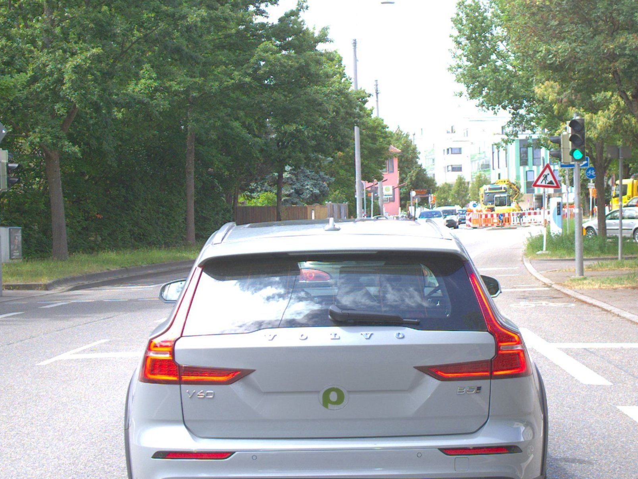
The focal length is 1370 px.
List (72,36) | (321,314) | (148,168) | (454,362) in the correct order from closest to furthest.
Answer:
(454,362)
(321,314)
(72,36)
(148,168)

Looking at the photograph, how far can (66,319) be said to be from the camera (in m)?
22.6

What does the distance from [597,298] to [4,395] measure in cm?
1246

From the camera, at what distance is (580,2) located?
2331 cm

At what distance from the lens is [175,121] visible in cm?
5170

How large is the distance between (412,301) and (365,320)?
130 cm

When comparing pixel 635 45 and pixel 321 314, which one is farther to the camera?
pixel 635 45

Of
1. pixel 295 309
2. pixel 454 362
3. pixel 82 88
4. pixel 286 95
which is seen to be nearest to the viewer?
pixel 454 362

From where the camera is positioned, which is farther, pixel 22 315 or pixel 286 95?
pixel 286 95

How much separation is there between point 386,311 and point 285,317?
1.22 meters

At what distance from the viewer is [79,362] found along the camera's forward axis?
1538 centimetres

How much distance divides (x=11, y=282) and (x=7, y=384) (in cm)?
1725

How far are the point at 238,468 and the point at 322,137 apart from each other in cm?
5448

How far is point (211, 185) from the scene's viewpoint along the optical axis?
56.6 m

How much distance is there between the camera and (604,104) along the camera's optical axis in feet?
105

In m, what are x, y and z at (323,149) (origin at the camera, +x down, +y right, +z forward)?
(-3.88, 0.18, 59.10)

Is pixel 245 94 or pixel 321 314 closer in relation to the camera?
pixel 321 314

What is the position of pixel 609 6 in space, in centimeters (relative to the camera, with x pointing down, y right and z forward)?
(-390, 489, 2310)

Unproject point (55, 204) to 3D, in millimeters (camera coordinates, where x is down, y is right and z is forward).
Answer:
(-1171, -9046, 46817)

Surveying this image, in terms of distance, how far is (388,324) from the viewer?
7088mm

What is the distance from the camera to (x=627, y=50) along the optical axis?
22828mm

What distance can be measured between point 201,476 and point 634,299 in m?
17.6

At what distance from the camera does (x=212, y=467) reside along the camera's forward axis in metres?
5.31
